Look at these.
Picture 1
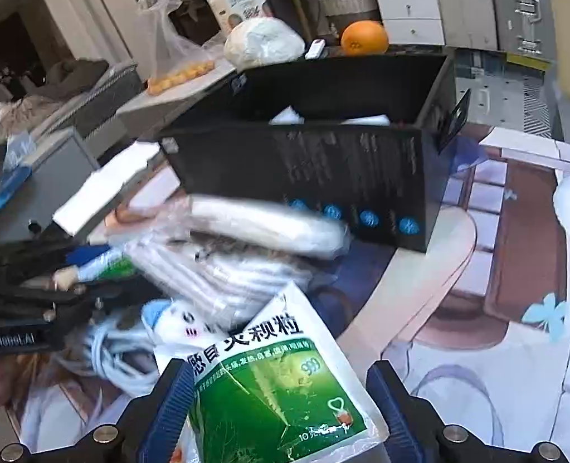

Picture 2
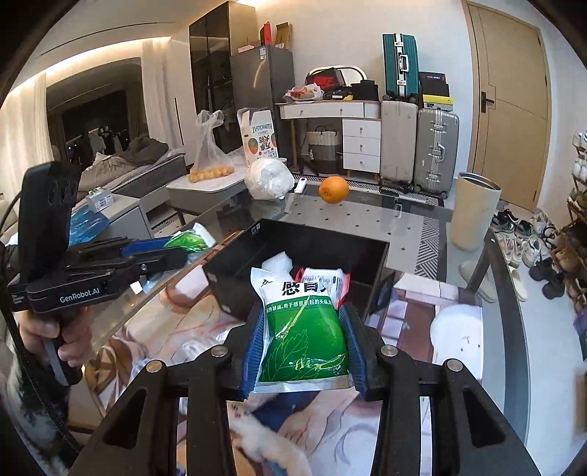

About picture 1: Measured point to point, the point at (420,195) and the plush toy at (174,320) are 12 centimeters apart.
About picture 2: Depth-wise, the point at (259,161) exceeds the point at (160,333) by 30 centimeters.
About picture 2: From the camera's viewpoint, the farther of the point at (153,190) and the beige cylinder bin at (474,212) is the point at (153,190).
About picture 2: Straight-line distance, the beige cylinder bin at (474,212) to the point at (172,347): 47 centimeters.
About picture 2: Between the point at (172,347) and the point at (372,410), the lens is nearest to the point at (372,410).
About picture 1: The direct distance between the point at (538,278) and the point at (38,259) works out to 31 centimeters.
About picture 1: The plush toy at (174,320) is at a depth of 14 centimeters.
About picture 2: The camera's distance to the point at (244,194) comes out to 61 centimeters.
